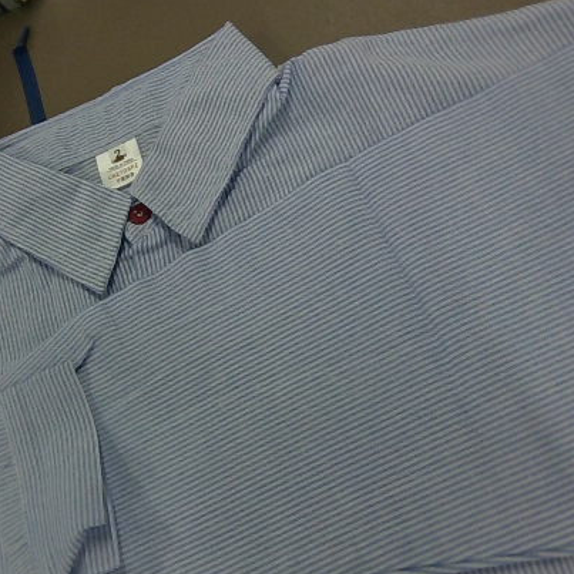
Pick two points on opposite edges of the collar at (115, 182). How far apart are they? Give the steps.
Actual span: about 15.5 cm
Edges: (6, 238), (256, 111)
Span in pixels = sqrt((256 - 6)^2 + (238 - 111)^2) = 280 px
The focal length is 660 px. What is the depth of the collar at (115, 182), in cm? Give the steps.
Distance from the camera = focal length * actual span / span in pixels = 660 * 15.5 / 280 = 36.5 cm
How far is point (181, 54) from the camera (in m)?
0.37
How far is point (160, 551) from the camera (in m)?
0.29
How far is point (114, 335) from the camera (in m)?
0.33
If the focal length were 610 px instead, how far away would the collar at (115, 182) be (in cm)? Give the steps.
Distance from the camera = focal length * actual span / span in pixels = 610 * 15.5 / 280 = 33.8 cm
